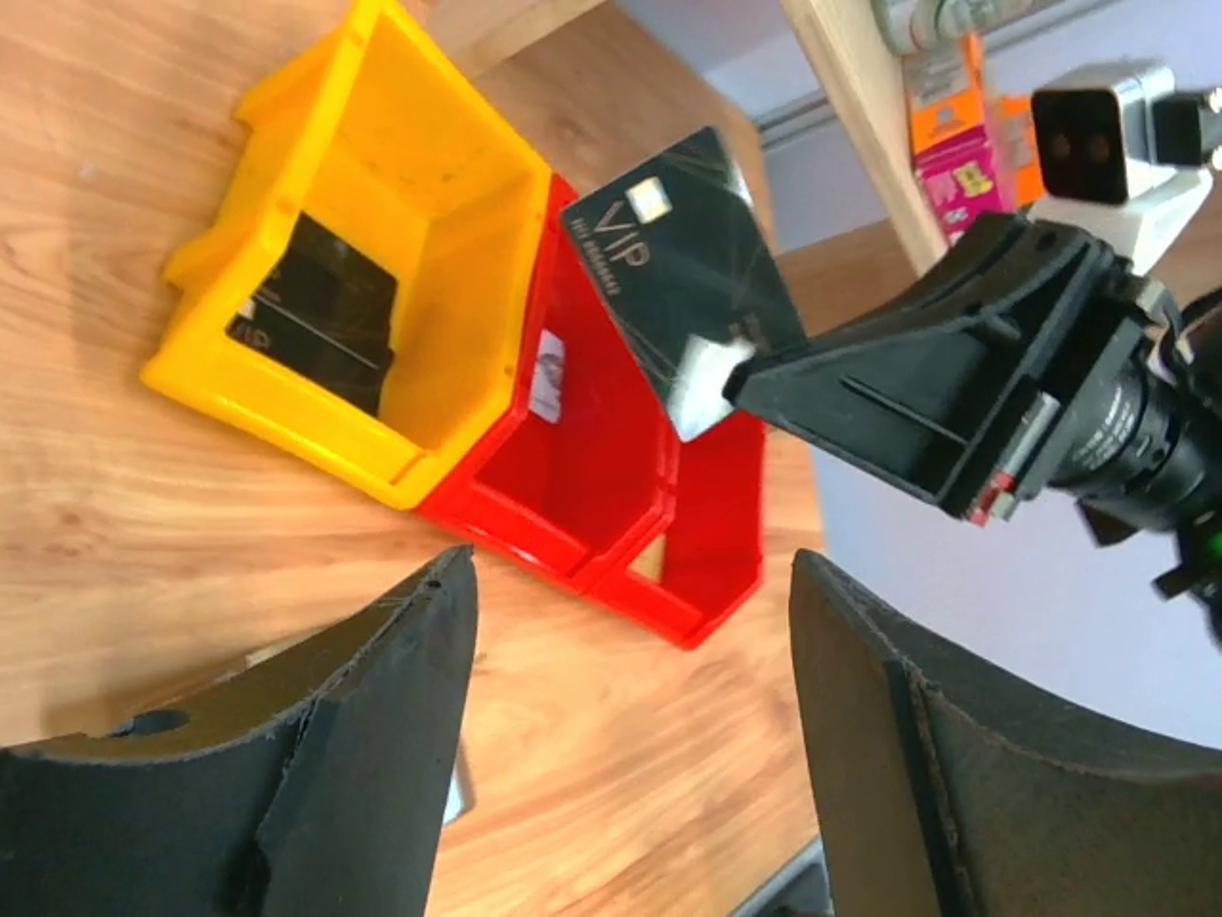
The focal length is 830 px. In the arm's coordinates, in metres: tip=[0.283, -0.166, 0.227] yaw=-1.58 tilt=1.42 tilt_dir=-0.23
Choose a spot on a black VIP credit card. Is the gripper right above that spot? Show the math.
Black VIP credit card: at (684, 247)
Going straight down, the gripper lands at: (74, 671)
Gap right in the picture ≈ 0.055 m
Gap up in the picture ≈ 0.115 m
Picture right, in the arm's axes = (cos(yaw), sin(yaw)) = (cos(-1.58), sin(-1.58)) = (-0.009, -1.000)
Picture up, in the arm's axes = (-sin(yaw), cos(yaw)) = (1.000, -0.009)
Move = gap right × picture right + gap up × picture up = 0.055 × (-0.009, -1.000) + 0.115 × (1.000, -0.009) = (0.115, -0.056) m
Goal = tip + move = (0.283, -0.166) + (0.115, -0.056) = (0.398, -0.222) m
Length of the move = √(0.115² + (-0.056)²) = 0.128 m
Lined up (within 0.02 m)? 0.128 ≥ 0.02, so no
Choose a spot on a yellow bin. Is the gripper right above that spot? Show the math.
Yellow bin: at (445, 211)
Going straight down, the gripper lands at: (74, 671)
Gap right in the picture ≈ 0.107 m
Gap up in the picture ≈ 0.250 m
Picture right, in the arm's axes = (cos(yaw), sin(yaw)) = (cos(-1.58), sin(-1.58)) = (-0.009, -1.000)
Picture up, in the arm's axes = (-sin(yaw), cos(yaw)) = (1.000, -0.009)
Move = gap right × picture right + gap up × picture up = 0.107 × (-0.009, -1.000) + 0.250 × (1.000, -0.009) = (0.249, -0.109) m
Goal = tip + move = (0.283, -0.166) + (0.249, -0.109) = (0.532, -0.275) m
Length of the move = √(0.249² + (-0.109)²) = 0.272 m
Lined up (within 0.02 m)? 0.272 ≥ 0.02, so no
